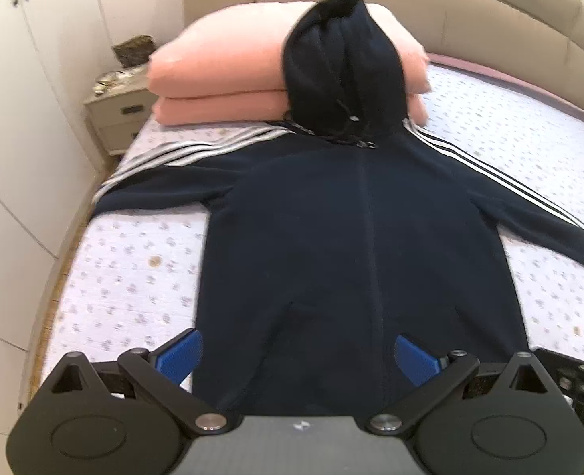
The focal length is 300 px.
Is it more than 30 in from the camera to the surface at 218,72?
no
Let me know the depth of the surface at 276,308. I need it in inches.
15.0 in
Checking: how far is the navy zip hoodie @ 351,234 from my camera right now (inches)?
17.8 in
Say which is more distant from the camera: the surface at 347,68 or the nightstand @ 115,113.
the nightstand @ 115,113
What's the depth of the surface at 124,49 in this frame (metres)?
1.085 m
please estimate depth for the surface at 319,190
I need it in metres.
0.499 m
